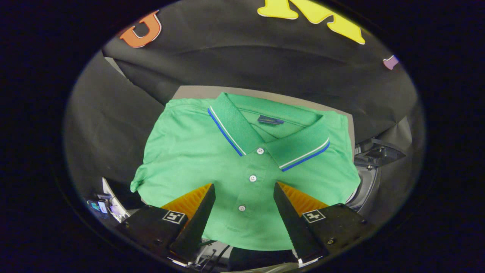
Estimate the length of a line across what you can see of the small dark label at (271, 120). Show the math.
True span ≈ 3.0 cm
Edges: (258, 118), (282, 123)
Apparent span = √((282 - 258)² + (123 - 118)²) = 25 px
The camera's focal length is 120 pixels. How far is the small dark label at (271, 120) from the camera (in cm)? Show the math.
Distance from the camera = focal length · true span / apparent span = 120 · 3.0 / 25 = 14.4 cm
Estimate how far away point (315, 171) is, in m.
0.130
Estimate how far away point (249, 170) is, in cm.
13.7
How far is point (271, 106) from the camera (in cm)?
15.1
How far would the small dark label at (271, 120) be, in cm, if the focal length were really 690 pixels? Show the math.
Distance from the camera = focal length · true span / apparent span = 690 · 3.0 / 25 = 82.8 cm
